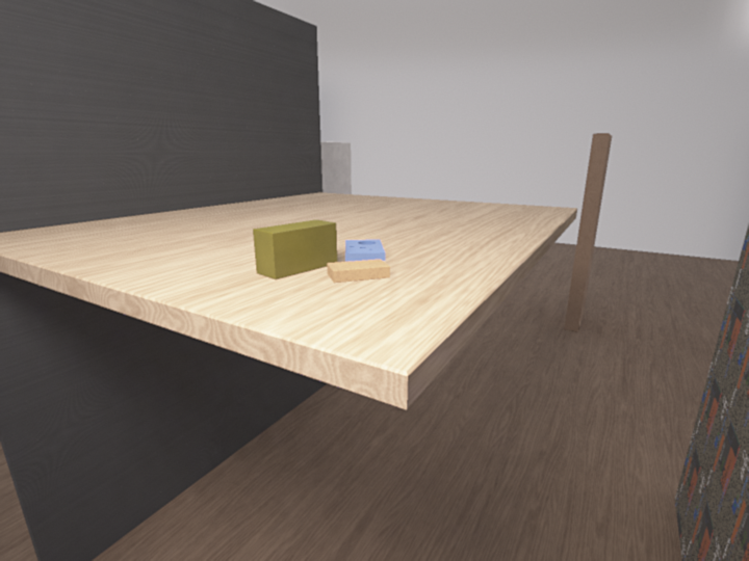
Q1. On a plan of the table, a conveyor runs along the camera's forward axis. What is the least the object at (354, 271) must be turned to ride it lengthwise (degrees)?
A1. 72

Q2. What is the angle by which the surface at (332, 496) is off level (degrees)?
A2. 0

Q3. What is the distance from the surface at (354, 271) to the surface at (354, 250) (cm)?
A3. 10

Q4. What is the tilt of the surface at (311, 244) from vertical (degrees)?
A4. 0

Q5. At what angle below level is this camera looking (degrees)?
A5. 17

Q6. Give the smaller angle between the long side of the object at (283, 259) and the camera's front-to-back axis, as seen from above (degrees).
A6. 42

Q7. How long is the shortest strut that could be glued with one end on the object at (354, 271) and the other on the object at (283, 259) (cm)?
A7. 3

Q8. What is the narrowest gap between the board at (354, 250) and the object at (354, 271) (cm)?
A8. 5

